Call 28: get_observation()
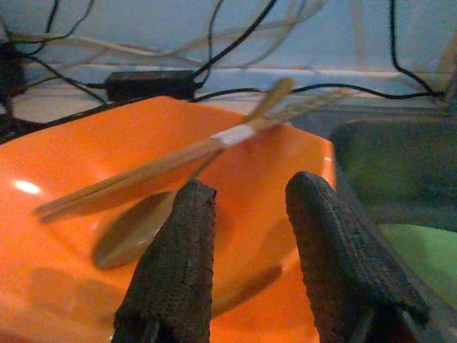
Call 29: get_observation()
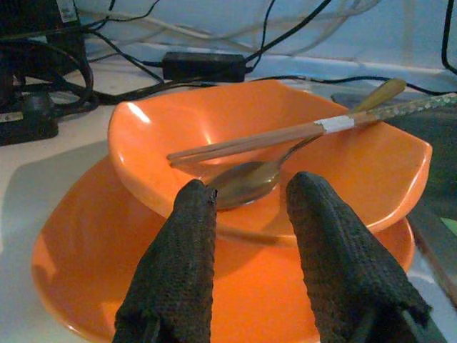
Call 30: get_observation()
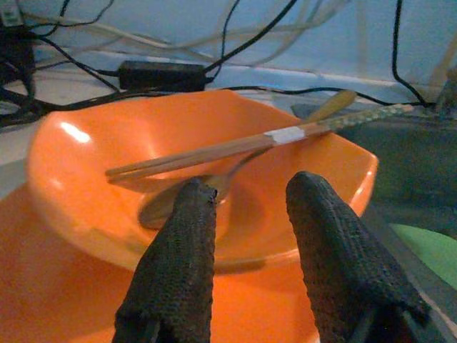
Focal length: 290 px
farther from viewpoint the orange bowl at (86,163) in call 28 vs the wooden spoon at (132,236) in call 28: the orange bowl
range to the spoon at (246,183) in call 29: 204 millimeters
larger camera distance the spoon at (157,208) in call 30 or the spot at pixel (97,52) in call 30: the spot at pixel (97,52) in call 30
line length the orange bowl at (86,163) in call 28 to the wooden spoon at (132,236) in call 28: 71 millimeters
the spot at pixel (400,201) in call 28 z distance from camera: 477 millimeters
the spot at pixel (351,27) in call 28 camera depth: 428 millimeters
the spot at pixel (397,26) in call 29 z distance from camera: 446 millimeters
